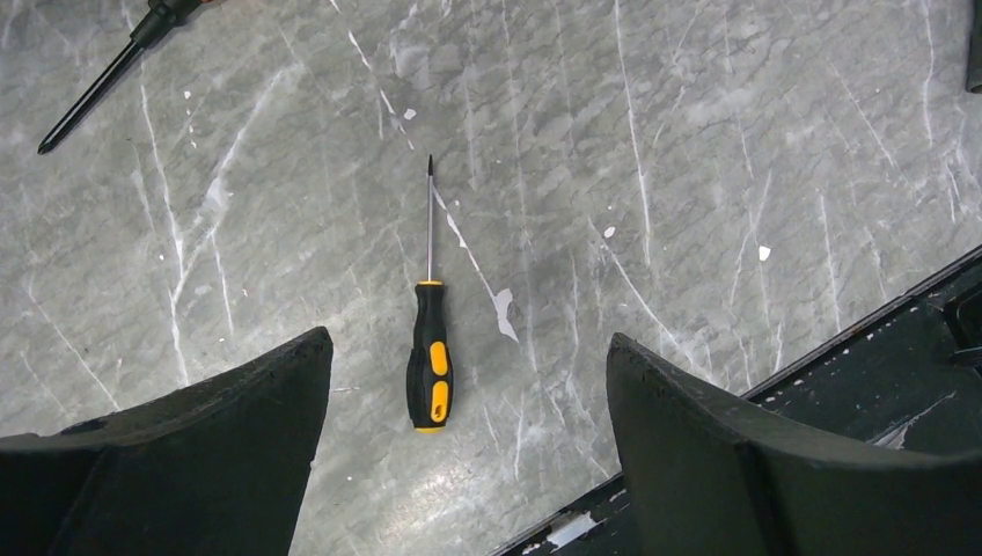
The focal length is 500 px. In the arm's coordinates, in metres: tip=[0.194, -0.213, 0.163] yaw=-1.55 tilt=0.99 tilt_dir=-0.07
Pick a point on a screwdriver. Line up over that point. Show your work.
Screwdriver: at (431, 367)
Where the gripper would land: (443, 335)
Error right in the image ≈ -0.006 m
Error up in the image ≈ -0.018 m
Image right, in the arm's axes = (cos(yaw), sin(yaw)) = (cos(-1.55), sin(-1.55)) = (0.021, -1.000)
Image up, in the arm's axes = (-sin(yaw), cos(yaw)) = (1.000, 0.021)
Move = error right × image right + error up × image up = -0.006 × (0.021, -1.000) + (-0.018) × (1.000, 0.021) = (-0.018, 0.006) m
Goal = tip + move = (0.194, -0.213) + (-0.018, 0.006) = (0.176, -0.207) m
Distance to move = √((-0.018)² + 0.006²) = 0.019 m
Already lined up (within 0.02 m)? 0.019 < 0.02, so yes
